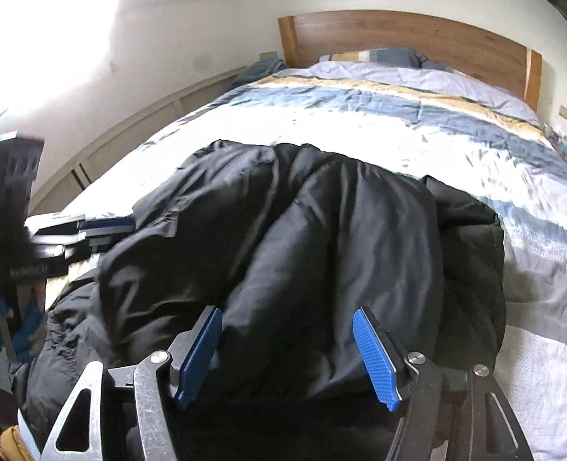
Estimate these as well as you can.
How much larger is the depth of the spot at (277, 85) than that of the spot at (310, 151) in inches? Return JSON. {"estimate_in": 35.6}
Give me the depth of the spot at (485, 243). (Unit: inches) Return JSON. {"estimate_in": 7.1}
Is it the case that the spot at (389, 151) lies farther from the camera than the spot at (484, 196)? Return JSON. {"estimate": true}
camera to the spot at (438, 248) distance pls
(Unit: inches) Return JSON. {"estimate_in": 5.8}
Please report the distance between the lens and the spot at (177, 109). (Unit: inches) Return JSON. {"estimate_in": 57.3}
